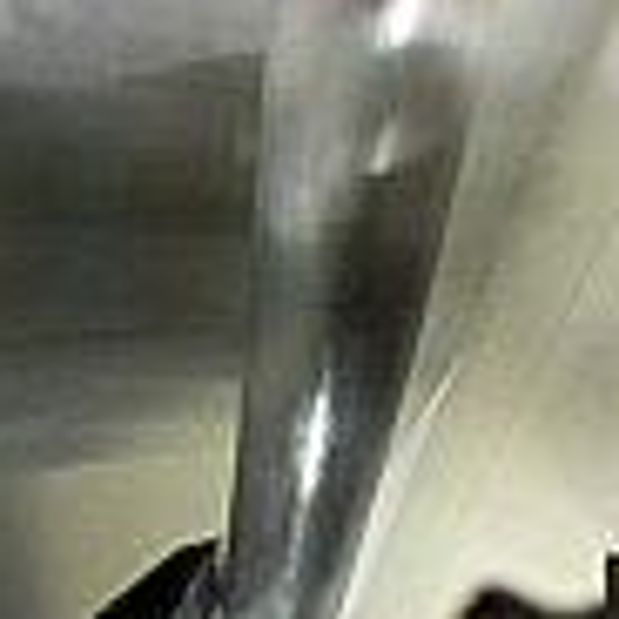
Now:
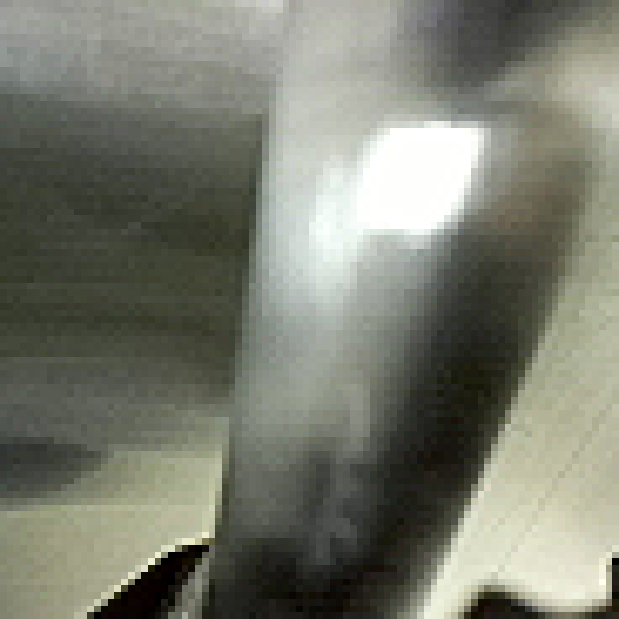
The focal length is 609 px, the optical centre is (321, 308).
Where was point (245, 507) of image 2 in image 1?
on the gripper
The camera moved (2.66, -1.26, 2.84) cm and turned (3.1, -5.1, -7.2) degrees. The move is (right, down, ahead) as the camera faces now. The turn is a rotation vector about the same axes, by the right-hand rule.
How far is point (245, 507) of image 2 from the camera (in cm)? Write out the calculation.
In image 1: it moves with the camera, so can't triangulate
Depth: about 10.0 cm
